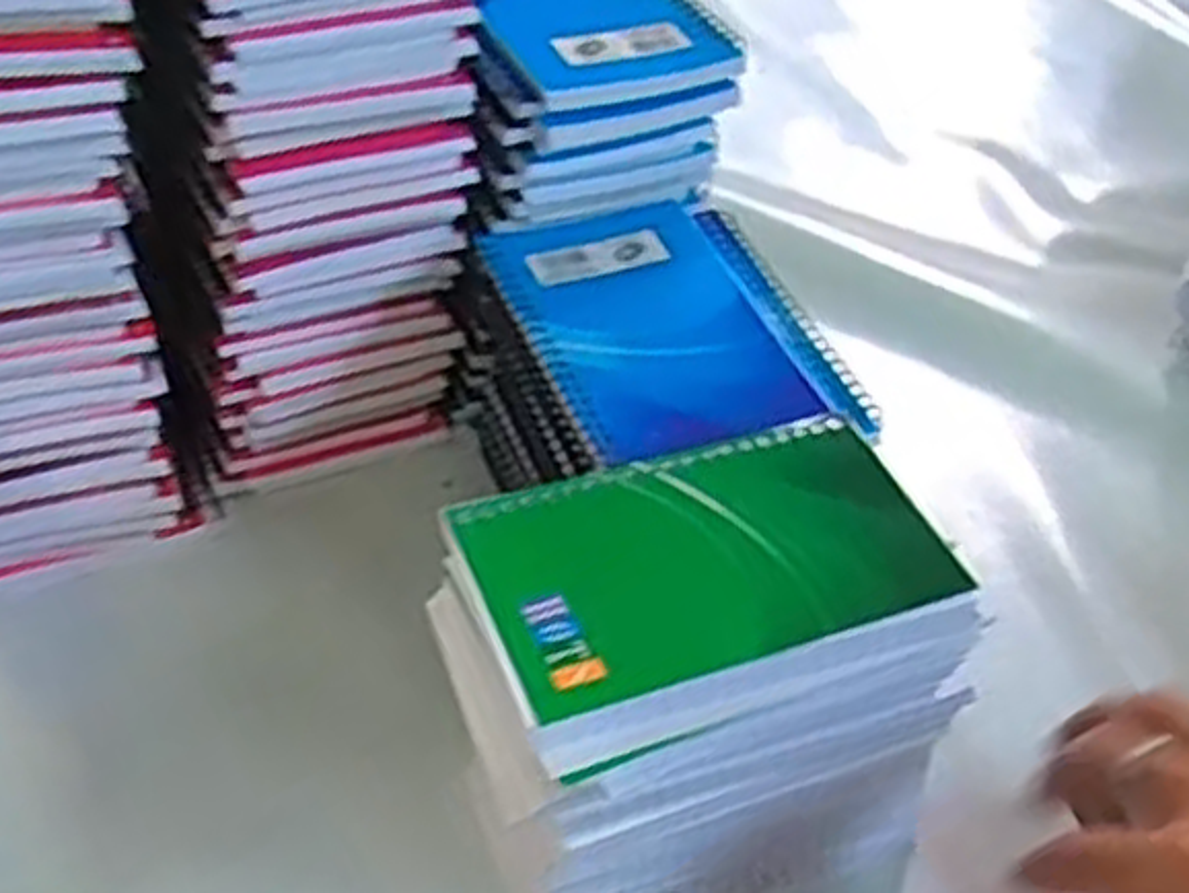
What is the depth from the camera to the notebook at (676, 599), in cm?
39.1
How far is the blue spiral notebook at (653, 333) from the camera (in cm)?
48.4
